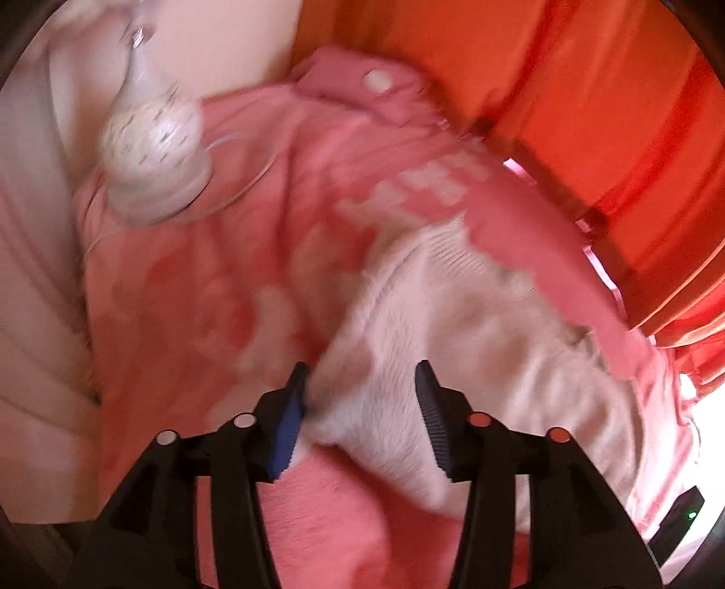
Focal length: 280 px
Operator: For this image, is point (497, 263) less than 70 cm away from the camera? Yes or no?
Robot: Yes.
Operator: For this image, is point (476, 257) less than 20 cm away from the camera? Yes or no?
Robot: No.
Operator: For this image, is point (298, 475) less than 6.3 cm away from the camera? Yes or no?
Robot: No.
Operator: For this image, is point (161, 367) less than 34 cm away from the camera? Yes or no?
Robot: Yes.
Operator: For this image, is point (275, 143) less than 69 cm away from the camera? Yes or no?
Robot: Yes.
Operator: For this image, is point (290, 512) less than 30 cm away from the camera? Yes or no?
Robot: Yes.
